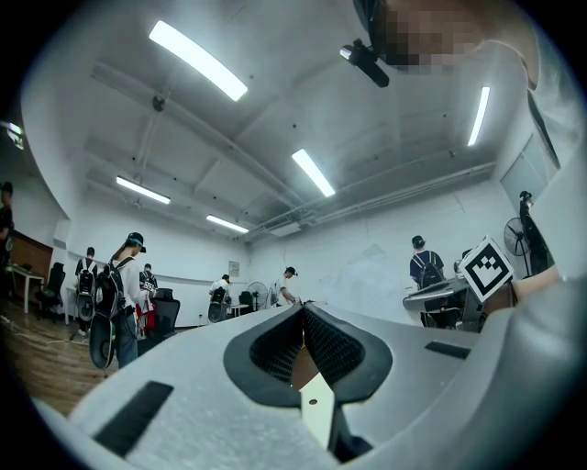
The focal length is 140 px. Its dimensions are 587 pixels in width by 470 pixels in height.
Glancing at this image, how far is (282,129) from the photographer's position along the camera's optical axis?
6.960 ft

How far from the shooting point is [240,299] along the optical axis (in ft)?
13.927

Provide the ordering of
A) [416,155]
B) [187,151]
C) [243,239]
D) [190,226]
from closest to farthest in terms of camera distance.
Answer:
[187,151] → [416,155] → [190,226] → [243,239]

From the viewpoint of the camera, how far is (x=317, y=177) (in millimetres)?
2212

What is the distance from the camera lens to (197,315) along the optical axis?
318.5cm

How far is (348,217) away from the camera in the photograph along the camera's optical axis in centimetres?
362.7

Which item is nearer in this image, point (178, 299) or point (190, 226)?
point (178, 299)

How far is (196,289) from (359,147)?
564.9 centimetres

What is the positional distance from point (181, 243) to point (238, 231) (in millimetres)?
1886

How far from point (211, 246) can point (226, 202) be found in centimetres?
169.6

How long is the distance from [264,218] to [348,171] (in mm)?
2896

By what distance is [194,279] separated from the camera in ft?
11.335

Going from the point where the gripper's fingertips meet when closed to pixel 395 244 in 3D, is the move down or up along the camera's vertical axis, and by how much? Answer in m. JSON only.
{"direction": "down", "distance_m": 0.172}

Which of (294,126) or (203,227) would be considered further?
(203,227)

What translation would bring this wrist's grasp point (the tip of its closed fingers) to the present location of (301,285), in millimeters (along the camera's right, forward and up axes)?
(53, 3754, -1392)

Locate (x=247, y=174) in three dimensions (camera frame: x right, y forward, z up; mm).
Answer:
(-1043, 2563, 1208)

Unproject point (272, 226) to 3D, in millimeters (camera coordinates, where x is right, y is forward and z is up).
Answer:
(-769, 4004, 254)

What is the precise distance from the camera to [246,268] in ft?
16.707

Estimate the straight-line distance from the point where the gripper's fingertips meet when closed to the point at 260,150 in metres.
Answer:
2.980

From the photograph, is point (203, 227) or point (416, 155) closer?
point (416, 155)

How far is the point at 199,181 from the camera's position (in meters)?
2.719

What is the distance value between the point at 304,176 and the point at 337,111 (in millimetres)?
1596

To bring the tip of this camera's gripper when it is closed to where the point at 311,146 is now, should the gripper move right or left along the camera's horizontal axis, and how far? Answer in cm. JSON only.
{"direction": "right", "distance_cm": 23.5}

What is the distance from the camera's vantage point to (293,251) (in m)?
4.279

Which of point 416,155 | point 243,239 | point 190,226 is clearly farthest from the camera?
point 243,239

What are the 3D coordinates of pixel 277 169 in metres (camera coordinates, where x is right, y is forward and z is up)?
(-0.484, 2.904, 1.464)

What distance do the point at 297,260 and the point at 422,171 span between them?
4.371 m
